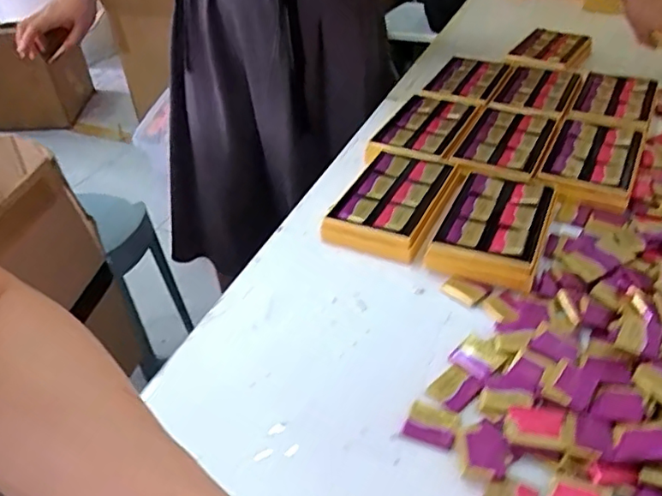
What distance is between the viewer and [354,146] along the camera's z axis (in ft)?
2.601

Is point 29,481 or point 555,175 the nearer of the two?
point 29,481

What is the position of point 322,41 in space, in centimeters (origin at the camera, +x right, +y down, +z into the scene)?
(-1.4, -34.5, 97.1)

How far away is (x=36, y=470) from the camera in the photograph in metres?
0.253

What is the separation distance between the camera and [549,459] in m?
0.410

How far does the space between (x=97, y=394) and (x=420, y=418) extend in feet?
0.876

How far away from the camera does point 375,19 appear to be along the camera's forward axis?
1.110m

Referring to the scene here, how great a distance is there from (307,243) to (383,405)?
0.237m

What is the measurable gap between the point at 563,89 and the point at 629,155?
22.1 cm

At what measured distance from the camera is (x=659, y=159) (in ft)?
2.451

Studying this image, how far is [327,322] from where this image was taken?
0.551 meters

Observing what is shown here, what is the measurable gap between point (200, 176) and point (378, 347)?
0.808 meters

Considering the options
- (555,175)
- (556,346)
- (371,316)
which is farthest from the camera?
(555,175)

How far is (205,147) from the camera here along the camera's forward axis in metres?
1.172

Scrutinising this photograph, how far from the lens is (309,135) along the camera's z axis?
103.7cm

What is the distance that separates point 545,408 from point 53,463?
34.4 cm

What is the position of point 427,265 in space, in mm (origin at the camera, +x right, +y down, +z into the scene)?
(100, 18, 584)

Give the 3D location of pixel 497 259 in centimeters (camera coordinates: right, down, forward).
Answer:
(16.1, 1.1, 54.7)

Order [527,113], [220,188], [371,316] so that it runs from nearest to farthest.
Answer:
[371,316]
[527,113]
[220,188]

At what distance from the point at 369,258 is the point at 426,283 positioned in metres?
0.074

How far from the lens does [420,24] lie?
8.311 feet

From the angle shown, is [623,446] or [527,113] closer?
[623,446]

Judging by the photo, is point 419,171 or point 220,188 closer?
point 419,171
